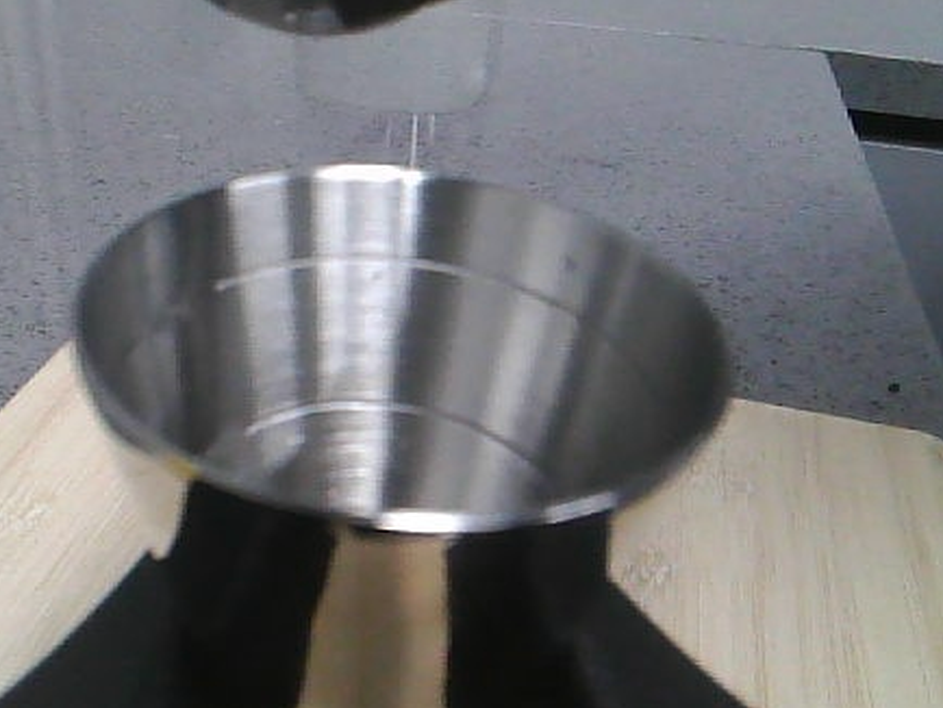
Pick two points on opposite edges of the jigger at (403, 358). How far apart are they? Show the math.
Real size ≈ 4.5 cm
Opposite edges: (335, 167), (520, 682)
Size in pixels = sqrt((520 - 335)^2 + (682 - 167)^2) = 547 px
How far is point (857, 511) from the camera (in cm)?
29.9
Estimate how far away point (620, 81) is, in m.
0.67
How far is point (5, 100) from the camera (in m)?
0.59
